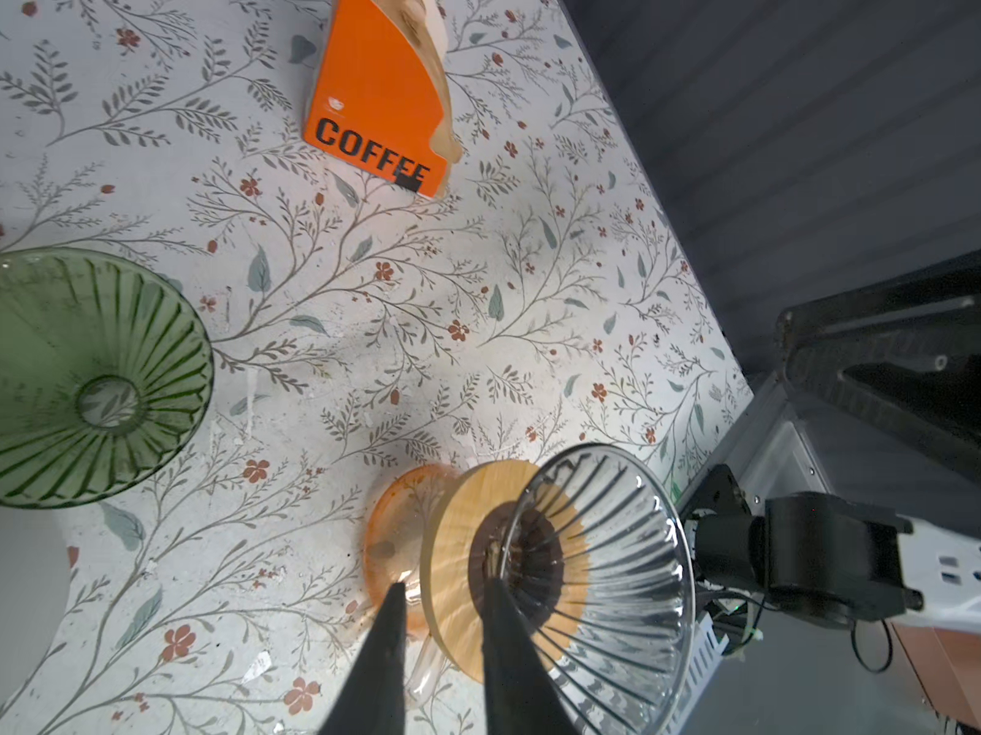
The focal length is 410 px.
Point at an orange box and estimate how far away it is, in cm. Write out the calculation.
Pixel: (381, 108)
Endpoints: (319, 70), (451, 105)
Size in pixels = √((451 - 319)² + (105 - 70)²) = 137 px
Actual size ≈ 8.8 cm
Depth = focal length × actual size / size in pixels = 410 × 8.8 / 137 = 26.3 cm
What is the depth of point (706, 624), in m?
0.406
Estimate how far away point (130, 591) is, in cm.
21.3
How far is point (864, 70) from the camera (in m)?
0.419
